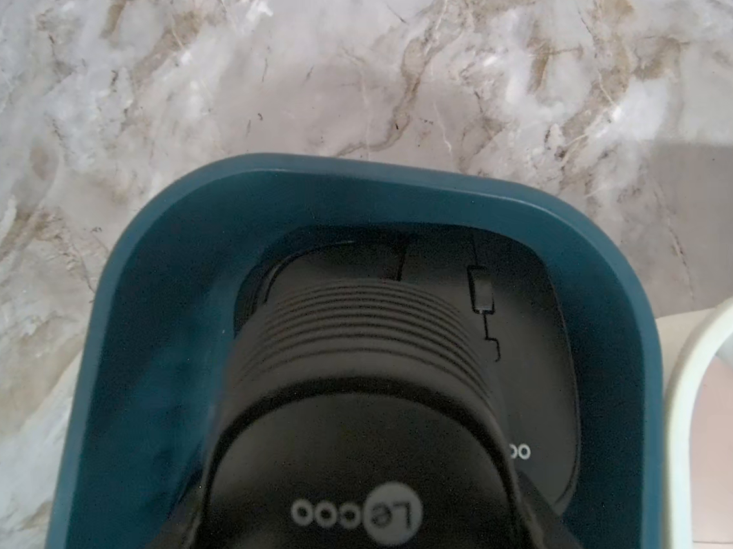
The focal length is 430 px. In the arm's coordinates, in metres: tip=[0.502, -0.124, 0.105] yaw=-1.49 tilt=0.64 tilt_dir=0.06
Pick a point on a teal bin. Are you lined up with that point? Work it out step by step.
Teal bin: pixel (204, 232)
Spot straight below the gripper: (349, 500)
Offset right in the picture ~ -0.049 m
Offset up in the picture ~ 0.065 m
Picture right, in the arm's axes = (cos(yaw), sin(yaw)) = (cos(-1.49), sin(-1.49)) = (0.081, -0.997)
Picture up, in the arm's axes = (-sin(yaw), cos(yaw)) = (0.997, 0.081)
Move = offset right * picture right + offset up * picture up = -0.049 * (0.081, -0.997) + 0.065 * (0.997, 0.081) = (0.061, 0.054) m
Target = tip + move = (0.502, -0.124) + (0.061, 0.054) = (0.563, -0.070) m
Distance to move = sqrt(0.061**2 + 0.054**2) = 0.081 m
Lined up (within 0.02 m)? 0.081 >= 0.02, so no
